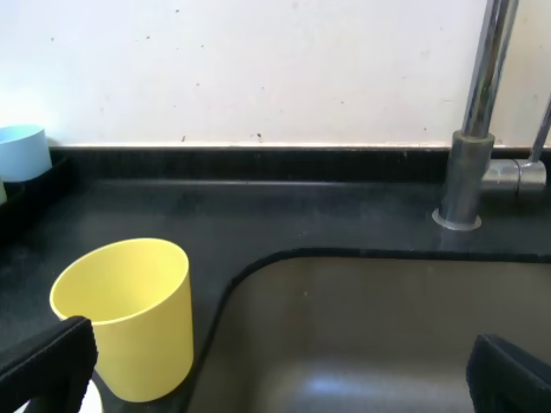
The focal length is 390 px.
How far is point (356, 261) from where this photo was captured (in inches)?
14.68

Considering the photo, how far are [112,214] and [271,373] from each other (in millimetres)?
256

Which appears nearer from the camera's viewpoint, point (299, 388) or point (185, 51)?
point (299, 388)

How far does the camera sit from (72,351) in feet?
0.29

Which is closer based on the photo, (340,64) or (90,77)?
(340,64)

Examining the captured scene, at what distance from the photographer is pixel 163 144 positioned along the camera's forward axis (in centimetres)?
50.9

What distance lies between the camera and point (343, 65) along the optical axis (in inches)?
17.20

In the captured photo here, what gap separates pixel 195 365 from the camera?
26.8 cm

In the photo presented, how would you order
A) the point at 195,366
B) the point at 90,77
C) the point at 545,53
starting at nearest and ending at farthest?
the point at 195,366 → the point at 545,53 → the point at 90,77

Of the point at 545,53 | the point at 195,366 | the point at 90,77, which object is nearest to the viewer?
the point at 195,366

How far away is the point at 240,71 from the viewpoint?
1.487 ft

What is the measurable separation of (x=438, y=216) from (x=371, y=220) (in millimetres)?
71

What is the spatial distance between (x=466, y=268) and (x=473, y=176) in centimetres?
8.8

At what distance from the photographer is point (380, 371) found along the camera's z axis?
374mm

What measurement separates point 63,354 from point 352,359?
34.7 centimetres

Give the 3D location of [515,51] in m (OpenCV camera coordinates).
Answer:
(0.262, -0.170, 0.417)

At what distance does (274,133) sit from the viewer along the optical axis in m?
0.48

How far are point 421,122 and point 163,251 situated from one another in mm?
346

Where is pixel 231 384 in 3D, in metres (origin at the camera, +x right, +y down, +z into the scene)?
(-0.035, 0.143, 0.310)

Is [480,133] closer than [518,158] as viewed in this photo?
Yes

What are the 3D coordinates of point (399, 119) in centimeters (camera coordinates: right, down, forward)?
(14.8, -10.3, 45.9)

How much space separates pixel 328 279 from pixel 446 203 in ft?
0.47

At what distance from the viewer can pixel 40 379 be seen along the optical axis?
76 millimetres
